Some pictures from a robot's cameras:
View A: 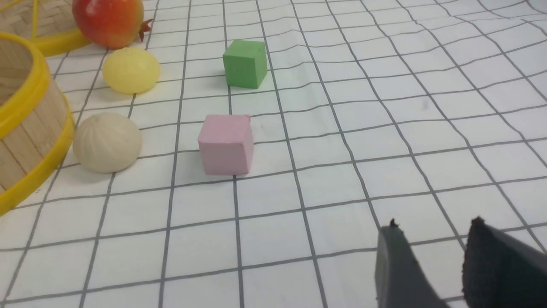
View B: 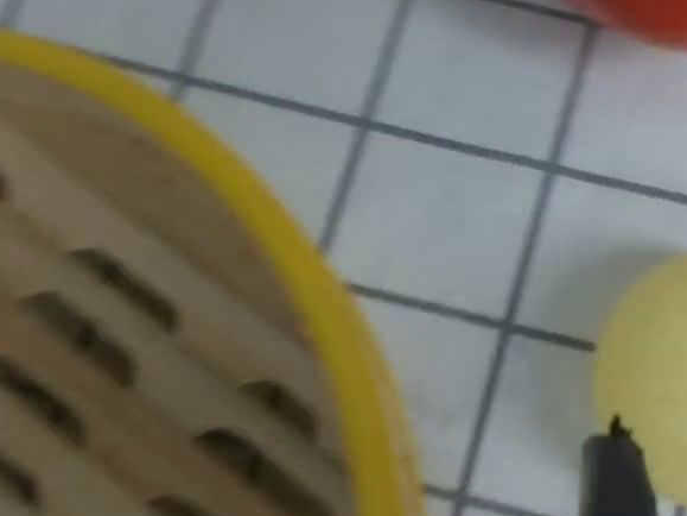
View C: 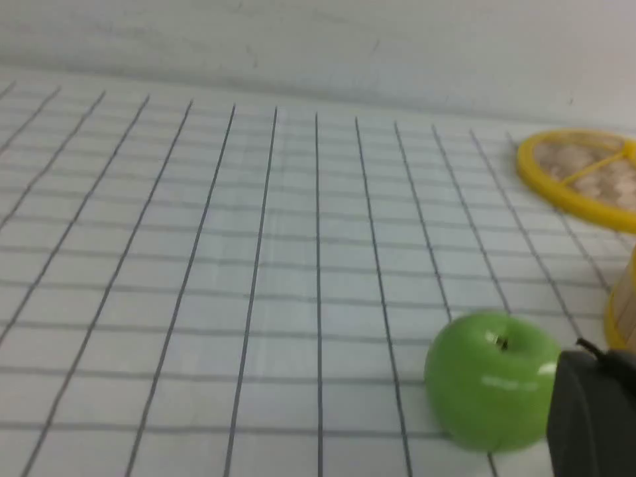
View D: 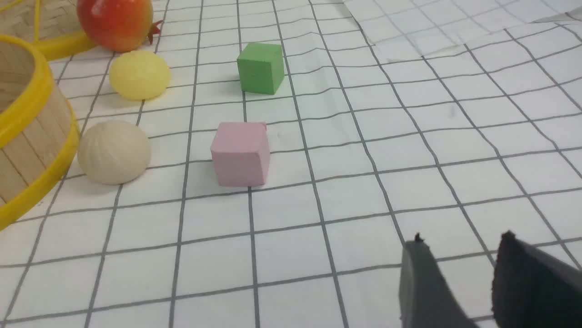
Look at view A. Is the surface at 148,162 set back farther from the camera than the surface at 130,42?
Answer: No
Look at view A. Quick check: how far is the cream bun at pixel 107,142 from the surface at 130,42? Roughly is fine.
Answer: 220mm
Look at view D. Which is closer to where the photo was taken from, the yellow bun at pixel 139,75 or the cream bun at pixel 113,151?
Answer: The cream bun
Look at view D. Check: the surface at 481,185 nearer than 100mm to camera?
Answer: No
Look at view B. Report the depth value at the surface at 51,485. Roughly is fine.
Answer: 229mm
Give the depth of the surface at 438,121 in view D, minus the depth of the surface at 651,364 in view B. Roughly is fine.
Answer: 136mm
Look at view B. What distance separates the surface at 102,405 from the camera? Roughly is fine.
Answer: 233mm
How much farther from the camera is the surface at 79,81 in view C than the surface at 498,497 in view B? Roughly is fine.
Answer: 464mm
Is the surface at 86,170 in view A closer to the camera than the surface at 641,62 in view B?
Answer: No
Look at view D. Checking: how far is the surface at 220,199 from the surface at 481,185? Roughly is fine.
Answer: 183mm
